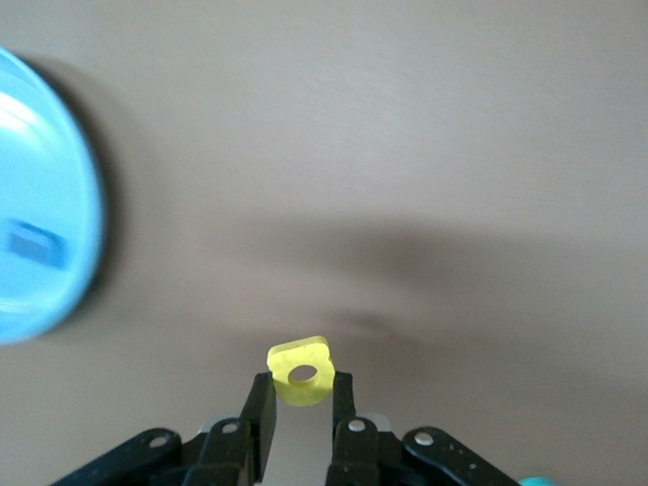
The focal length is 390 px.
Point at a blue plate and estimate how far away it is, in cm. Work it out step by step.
Position in the image: (51, 189)
Opposite edges: (52, 90), (52, 326)
Apparent size = 326 − 90 = 236 px
Physical size ≈ 15.1 cm
Distance from the camera = focal length × physical size ÷ apparent size = 390 × 15.1 ÷ 236 = 25.0 cm
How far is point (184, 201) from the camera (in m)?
0.25
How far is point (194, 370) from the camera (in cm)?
27.6
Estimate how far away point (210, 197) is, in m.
0.25
